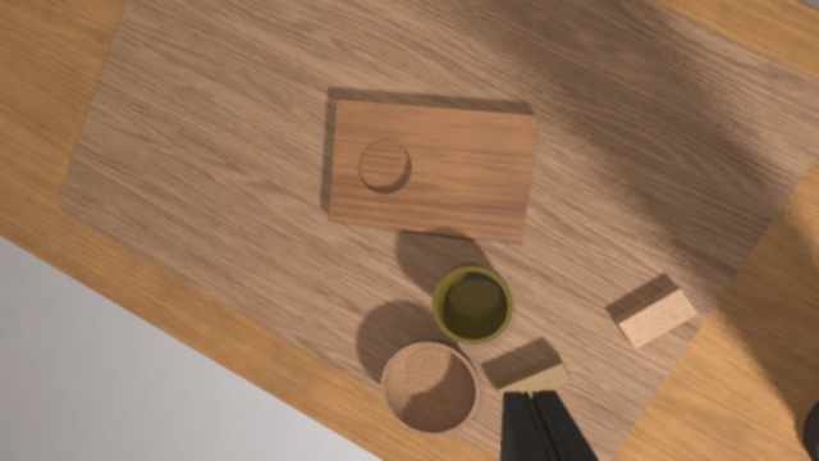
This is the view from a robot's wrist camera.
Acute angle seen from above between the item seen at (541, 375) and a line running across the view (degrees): 28
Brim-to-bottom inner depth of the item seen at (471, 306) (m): 0.042
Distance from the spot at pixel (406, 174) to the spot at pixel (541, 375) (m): 0.214
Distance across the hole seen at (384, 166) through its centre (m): 0.049
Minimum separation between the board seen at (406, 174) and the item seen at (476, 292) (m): 0.020
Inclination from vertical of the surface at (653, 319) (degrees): 90
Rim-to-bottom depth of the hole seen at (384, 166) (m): 0.007
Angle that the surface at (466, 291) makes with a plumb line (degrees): 90
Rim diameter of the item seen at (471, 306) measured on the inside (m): 0.058
